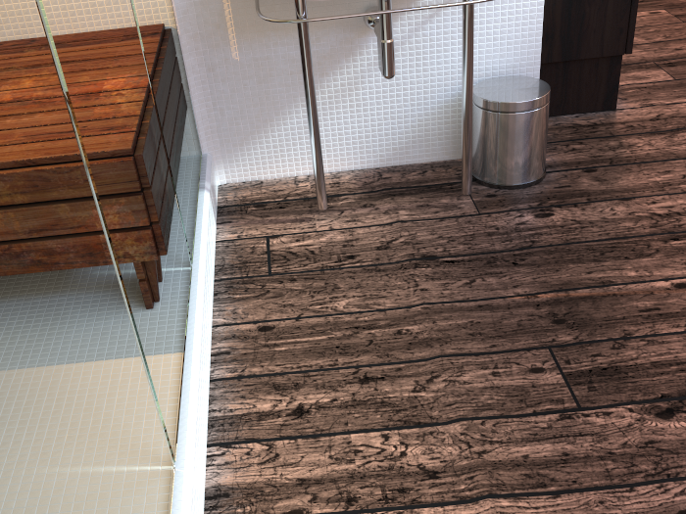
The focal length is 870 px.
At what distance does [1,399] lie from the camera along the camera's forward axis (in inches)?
28.6

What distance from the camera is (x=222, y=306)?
217 cm

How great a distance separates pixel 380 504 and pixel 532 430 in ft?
1.15

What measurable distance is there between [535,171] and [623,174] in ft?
0.88

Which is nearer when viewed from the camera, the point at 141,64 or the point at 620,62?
the point at 141,64

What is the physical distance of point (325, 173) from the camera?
9.11ft

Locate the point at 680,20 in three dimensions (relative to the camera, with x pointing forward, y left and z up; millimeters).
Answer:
(3817, -1439, 1015)

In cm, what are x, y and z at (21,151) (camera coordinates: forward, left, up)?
(86, 33, 11)

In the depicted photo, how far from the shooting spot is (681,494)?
5.22 ft

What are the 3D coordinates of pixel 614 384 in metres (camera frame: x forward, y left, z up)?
(1.84, -0.56, -0.26)

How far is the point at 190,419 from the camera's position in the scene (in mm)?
1641

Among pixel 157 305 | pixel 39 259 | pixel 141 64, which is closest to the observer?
pixel 39 259

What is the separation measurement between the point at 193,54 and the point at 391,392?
121 cm

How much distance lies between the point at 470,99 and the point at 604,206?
0.50 meters

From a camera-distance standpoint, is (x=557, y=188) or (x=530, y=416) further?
(x=557, y=188)

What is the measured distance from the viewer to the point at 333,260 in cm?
232

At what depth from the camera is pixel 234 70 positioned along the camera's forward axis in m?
2.55

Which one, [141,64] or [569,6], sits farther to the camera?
[569,6]

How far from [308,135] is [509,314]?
950 mm

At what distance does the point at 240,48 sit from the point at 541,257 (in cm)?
104

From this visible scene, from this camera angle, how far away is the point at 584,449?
1.69 metres

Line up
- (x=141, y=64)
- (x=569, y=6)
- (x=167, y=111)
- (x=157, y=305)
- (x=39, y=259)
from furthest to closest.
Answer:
(x=569, y=6), (x=167, y=111), (x=141, y=64), (x=157, y=305), (x=39, y=259)

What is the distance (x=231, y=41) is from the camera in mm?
2497
